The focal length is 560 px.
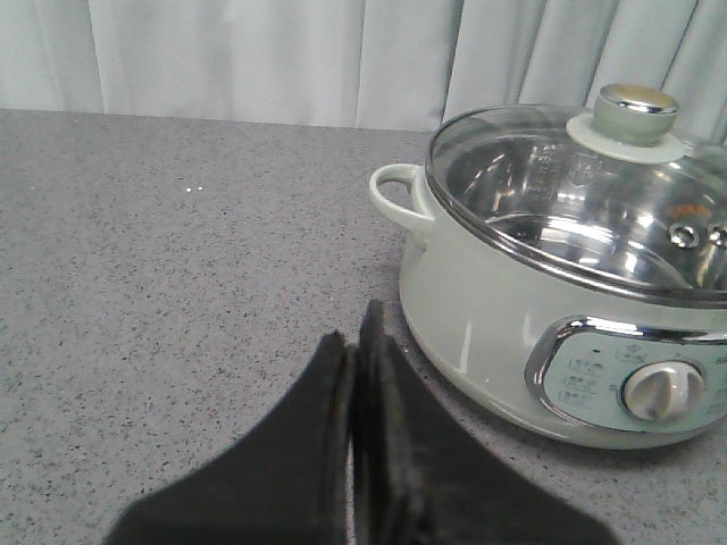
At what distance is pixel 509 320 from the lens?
307mm

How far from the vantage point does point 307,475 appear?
66 millimetres

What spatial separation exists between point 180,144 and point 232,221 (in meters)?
0.182

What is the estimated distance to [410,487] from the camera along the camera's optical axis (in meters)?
0.064

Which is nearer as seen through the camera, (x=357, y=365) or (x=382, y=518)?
(x=382, y=518)

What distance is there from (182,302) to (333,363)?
35.7 cm

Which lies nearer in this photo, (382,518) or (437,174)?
(382,518)

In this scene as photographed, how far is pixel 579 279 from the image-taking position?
0.277 m

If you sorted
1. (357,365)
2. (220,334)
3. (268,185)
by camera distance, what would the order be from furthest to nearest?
1. (268,185)
2. (220,334)
3. (357,365)

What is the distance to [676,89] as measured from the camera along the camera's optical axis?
0.744m

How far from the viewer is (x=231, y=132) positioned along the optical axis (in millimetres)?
702

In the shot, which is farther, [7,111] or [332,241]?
[7,111]

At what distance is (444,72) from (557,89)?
15.6 centimetres

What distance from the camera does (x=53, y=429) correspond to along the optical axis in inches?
13.33

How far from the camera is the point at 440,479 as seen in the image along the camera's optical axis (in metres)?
0.065

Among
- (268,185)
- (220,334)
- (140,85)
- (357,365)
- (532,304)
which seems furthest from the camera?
(140,85)

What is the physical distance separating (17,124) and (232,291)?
415 millimetres

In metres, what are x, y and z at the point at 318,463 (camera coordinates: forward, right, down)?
(0.069, -0.006, 0.027)

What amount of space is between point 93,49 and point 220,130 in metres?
0.167

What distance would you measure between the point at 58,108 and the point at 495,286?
2.071 feet

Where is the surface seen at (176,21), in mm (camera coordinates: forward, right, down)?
(647, -216, -261)

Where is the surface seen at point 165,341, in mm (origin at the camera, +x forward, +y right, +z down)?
(404, -144, 68)

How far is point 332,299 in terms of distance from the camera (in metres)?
0.456
